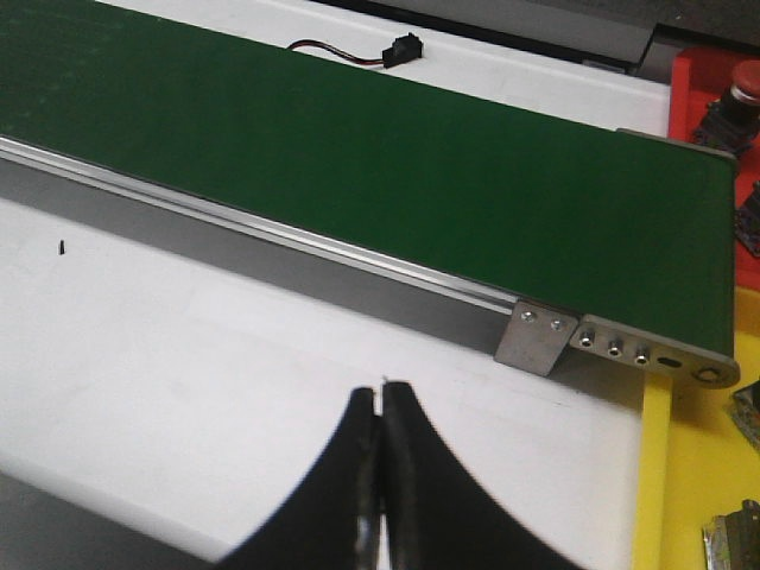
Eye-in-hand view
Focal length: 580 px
> fingertips to the yellow tray at 697,466 under 50 centimetres? Answer in JSON.
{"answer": true}
> I want to know how far the red-capped button at 745,74 is from the camera. Report lengths in cm. Answer in JSON.
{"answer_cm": 41.6}
> Which horizontal and vertical shift centers the end effector on the red-capped button at 745,74 in cm? Answer in JSON. Use signs: + is left and down.
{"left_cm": -25.5, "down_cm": -5.5}
